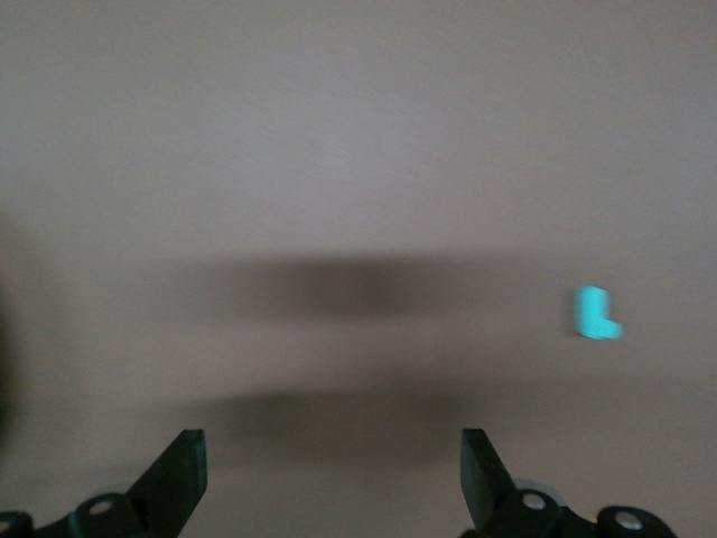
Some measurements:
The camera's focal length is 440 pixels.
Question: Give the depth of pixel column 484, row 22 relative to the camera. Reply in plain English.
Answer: Pixel column 484, row 22 appears at a camera distance of 19.3 cm.

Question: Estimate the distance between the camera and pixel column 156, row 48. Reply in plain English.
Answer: By my estimate, pixel column 156, row 48 is 18.8 cm from the camera.

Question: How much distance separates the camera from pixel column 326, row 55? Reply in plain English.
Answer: The distance between the lens and pixel column 326, row 55 is 19.2 cm.

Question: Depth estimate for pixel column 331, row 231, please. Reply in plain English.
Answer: The depth of pixel column 331, row 231 is 20.3 cm.

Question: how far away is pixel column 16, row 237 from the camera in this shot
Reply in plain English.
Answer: The estimated depth of pixel column 16, row 237 from the camera is 19.6 cm.

